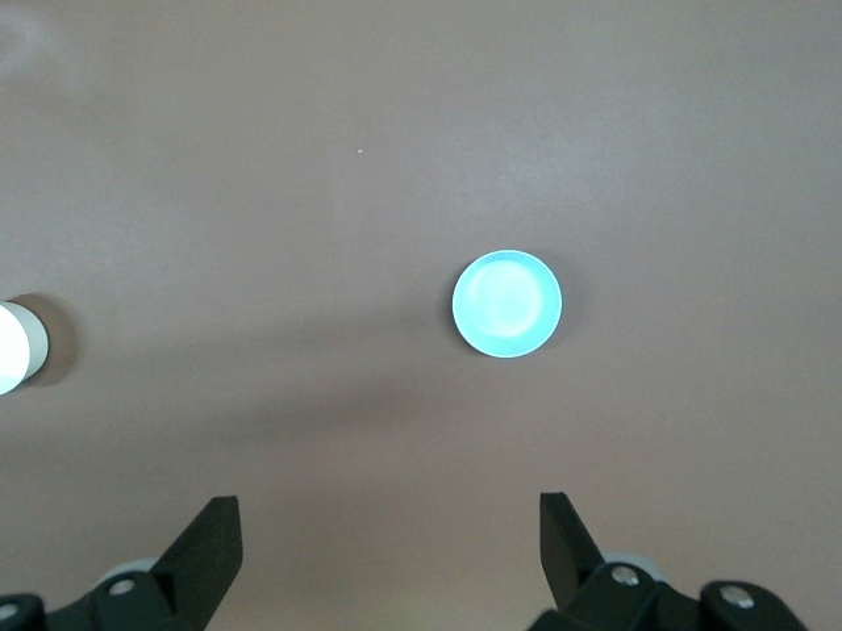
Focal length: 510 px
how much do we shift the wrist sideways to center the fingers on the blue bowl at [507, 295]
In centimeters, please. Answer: Right by 11.1 centimeters
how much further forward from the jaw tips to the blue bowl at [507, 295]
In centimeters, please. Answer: Roughly 43.3 centimeters
